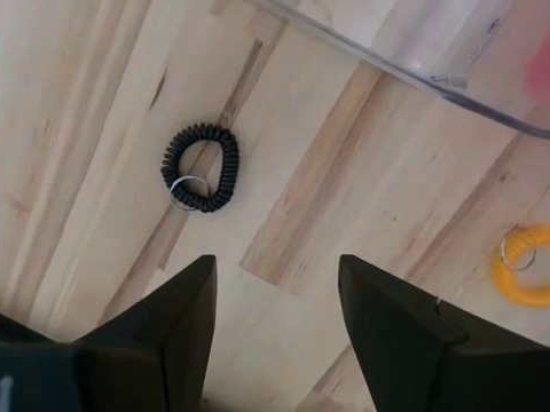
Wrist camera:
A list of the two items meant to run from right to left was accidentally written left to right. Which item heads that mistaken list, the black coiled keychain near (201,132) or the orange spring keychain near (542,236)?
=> the black coiled keychain
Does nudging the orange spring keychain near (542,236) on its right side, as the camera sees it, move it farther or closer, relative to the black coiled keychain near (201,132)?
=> closer
